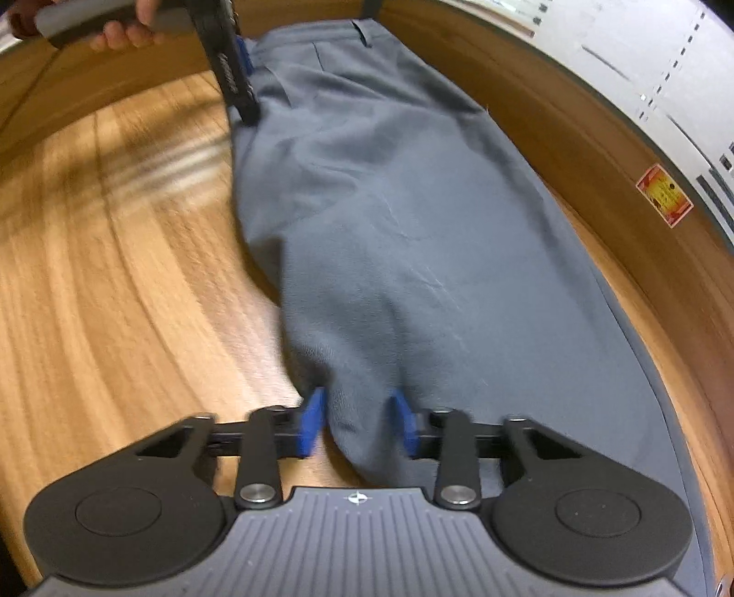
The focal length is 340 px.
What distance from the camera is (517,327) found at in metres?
0.19

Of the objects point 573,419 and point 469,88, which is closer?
point 573,419

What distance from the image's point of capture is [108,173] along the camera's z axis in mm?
195

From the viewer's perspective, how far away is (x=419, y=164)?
0.769 feet

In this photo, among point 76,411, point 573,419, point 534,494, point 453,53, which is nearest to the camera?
point 534,494

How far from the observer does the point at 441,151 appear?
250 millimetres

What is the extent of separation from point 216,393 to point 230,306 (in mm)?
44

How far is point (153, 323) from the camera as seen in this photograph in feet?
0.49

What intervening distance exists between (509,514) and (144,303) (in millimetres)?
177

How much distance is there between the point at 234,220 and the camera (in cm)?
19.0

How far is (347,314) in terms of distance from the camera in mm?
147

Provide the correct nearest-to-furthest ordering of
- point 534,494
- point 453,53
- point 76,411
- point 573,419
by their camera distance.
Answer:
point 534,494 < point 76,411 < point 573,419 < point 453,53

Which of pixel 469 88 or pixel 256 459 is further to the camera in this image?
pixel 469 88

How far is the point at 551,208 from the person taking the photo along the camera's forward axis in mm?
239

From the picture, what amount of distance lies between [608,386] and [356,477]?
18.1 cm

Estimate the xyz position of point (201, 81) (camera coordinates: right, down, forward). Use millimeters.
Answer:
(-169, -257, 284)

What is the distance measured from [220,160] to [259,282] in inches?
4.45

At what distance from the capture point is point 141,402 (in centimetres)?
13.2

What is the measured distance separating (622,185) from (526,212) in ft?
0.53

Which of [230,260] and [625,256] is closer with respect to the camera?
[230,260]

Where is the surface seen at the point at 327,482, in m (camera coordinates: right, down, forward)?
(-0.011, 0.066, 0.125)

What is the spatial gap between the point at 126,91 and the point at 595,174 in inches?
20.41

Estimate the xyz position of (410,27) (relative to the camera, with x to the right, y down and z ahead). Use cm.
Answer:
(7.8, -40.8, 35.5)
